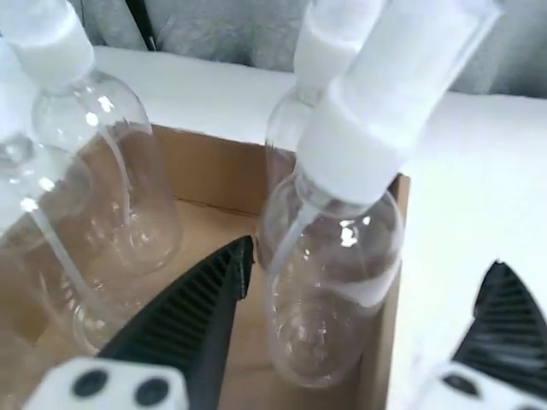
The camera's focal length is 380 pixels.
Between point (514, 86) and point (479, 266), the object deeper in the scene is point (514, 86).
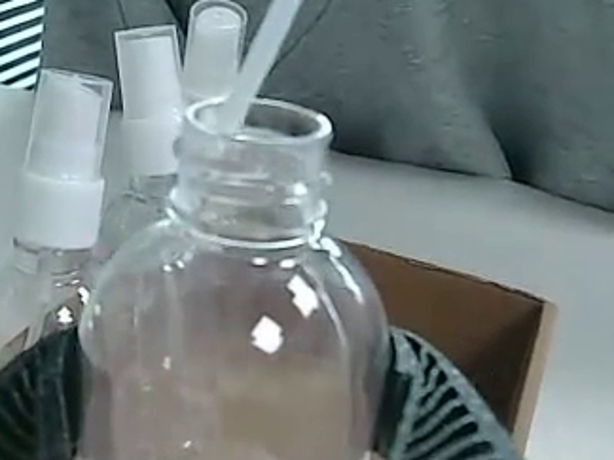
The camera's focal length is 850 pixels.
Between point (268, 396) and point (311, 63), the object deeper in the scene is point (311, 63).
